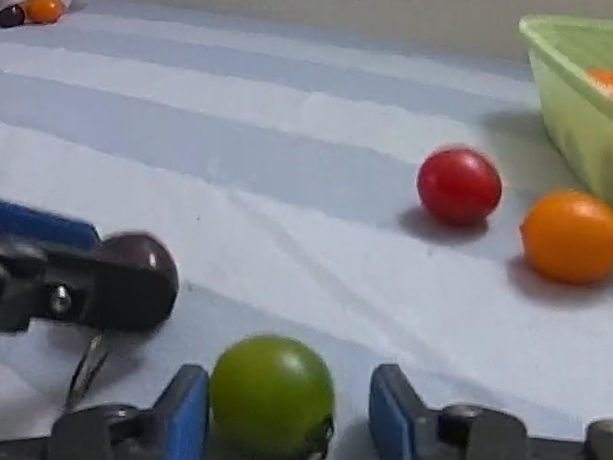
Which one is farther, camera-wise: the small round red tomato seen at (458, 186) or the orange fruit seen at (571, 231)?
A) the small round red tomato B) the orange fruit
A
Width of the small round red tomato seen at (458, 186) please.
A) 2.9 centimeters B) 4.2 centimeters C) 5.9 centimeters
A
How far is the orange fruit seen at (571, 231) from the small round red tomato seen at (458, 186)?
A) 4.6 centimeters B) 3.0 centimeters
A
